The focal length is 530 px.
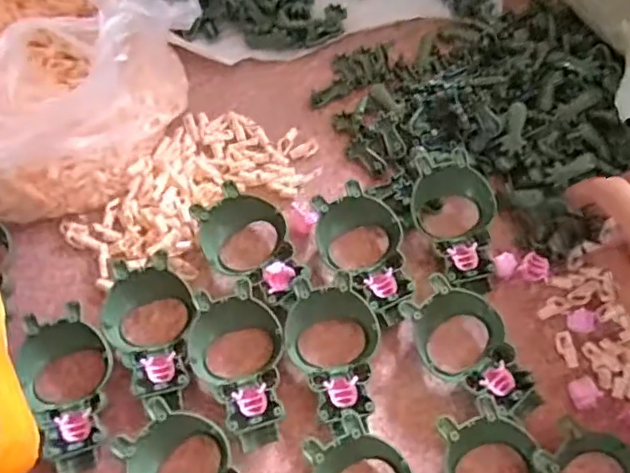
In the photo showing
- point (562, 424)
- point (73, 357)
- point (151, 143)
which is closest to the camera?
point (562, 424)

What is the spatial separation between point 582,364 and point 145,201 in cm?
33.0

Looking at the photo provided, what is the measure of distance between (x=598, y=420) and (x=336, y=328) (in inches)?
7.09

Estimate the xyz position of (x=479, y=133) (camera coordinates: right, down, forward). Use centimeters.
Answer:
(12.7, -7.9, 40.8)

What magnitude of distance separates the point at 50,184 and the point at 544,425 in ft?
1.226

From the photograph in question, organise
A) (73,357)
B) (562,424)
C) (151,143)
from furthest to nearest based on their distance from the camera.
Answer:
1. (151,143)
2. (73,357)
3. (562,424)

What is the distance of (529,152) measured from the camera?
40.0cm

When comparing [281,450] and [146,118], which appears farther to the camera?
[146,118]

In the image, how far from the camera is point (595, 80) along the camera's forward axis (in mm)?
420

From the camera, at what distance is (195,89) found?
446mm

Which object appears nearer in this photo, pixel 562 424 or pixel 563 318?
pixel 562 424

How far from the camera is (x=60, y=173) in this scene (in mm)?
373

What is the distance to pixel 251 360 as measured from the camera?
362mm

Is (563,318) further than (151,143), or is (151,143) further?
(151,143)

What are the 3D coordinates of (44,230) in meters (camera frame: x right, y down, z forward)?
(-0.203, -0.005, 0.397)

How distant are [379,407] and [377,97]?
0.243 metres

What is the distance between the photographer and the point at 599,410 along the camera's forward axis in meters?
0.346

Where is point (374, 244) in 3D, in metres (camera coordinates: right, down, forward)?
(0.044, 0.006, 0.392)

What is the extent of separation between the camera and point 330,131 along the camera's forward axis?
43.5 cm

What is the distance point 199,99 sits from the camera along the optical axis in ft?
1.456

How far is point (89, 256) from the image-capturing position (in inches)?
15.36

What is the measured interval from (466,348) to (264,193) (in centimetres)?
18.7

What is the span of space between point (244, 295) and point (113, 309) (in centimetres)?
8.9
